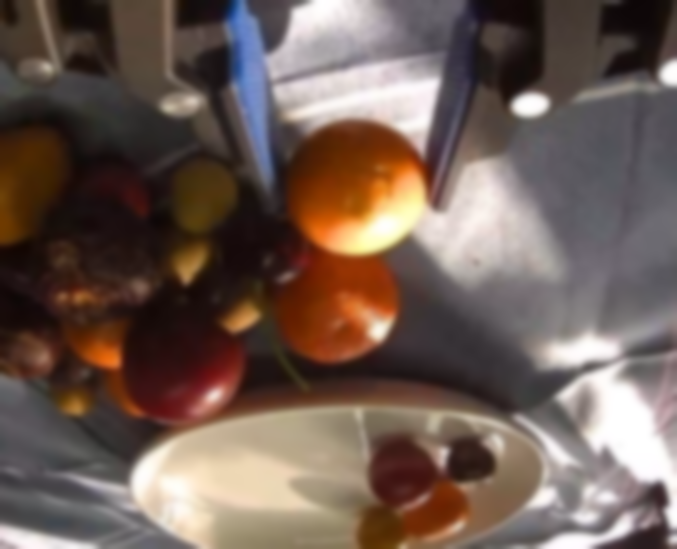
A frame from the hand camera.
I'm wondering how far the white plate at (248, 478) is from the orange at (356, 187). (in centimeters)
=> 25.5 centimetres.
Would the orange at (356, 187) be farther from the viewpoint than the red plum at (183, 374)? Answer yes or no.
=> No.
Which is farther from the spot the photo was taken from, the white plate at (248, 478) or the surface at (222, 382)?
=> The white plate at (248, 478).
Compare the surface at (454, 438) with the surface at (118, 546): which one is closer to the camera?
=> The surface at (454, 438).
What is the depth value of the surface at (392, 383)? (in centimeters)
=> 21.0 centimetres.
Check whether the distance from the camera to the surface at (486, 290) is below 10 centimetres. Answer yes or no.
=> No.
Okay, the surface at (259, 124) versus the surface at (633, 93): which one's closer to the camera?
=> The surface at (259, 124).
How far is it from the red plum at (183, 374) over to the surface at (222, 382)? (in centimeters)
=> 1.3 centimetres.
